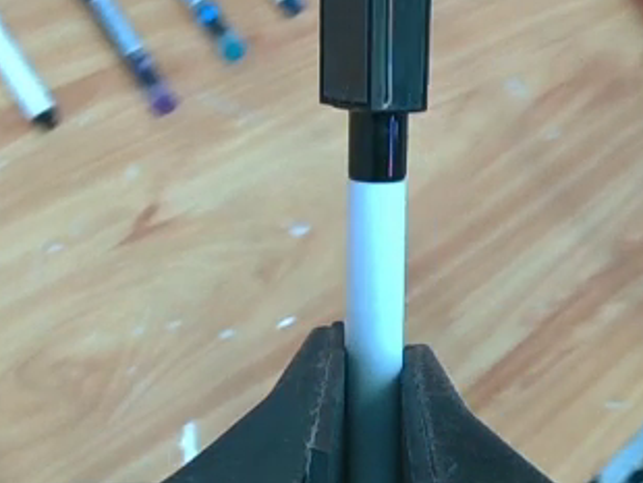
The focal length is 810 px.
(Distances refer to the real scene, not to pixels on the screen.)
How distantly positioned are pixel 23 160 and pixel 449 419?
0.891 ft

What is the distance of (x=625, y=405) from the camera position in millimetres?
383

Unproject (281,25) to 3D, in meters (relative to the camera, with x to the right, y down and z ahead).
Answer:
(-0.019, -0.105, 0.399)

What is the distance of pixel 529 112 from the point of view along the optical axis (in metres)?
0.433

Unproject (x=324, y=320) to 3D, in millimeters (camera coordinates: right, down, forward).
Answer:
(2, 34, 348)

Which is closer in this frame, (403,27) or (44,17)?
(403,27)

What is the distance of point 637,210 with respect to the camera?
0.433 metres

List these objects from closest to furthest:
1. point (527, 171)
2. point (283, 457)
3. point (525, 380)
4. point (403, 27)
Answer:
point (283, 457) < point (403, 27) < point (525, 380) < point (527, 171)

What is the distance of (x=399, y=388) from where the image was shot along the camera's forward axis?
126mm

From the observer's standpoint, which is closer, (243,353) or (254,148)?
(243,353)

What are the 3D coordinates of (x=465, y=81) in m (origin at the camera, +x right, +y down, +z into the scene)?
(0.076, -0.084, 0.426)

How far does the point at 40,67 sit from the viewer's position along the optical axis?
0.349 meters

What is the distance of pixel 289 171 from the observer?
0.370 meters

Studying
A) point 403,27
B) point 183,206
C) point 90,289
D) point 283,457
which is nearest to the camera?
point 283,457

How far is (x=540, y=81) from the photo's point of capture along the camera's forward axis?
444mm

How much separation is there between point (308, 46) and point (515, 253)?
14.4cm

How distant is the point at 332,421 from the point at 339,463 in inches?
0.80

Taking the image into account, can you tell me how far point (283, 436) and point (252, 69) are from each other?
306mm

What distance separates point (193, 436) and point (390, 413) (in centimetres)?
20.3

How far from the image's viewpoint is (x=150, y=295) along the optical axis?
328 mm

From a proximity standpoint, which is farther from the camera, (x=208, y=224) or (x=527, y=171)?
(x=527, y=171)

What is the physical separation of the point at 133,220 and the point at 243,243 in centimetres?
4.6

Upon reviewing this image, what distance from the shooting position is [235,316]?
0.336 metres
